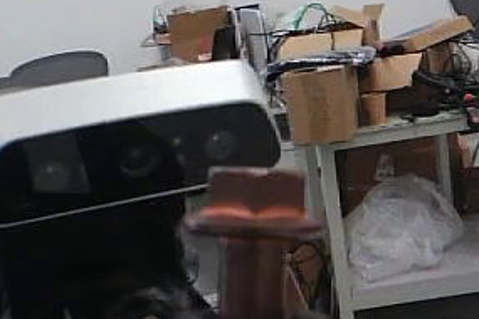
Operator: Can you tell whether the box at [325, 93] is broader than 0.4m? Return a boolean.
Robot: false
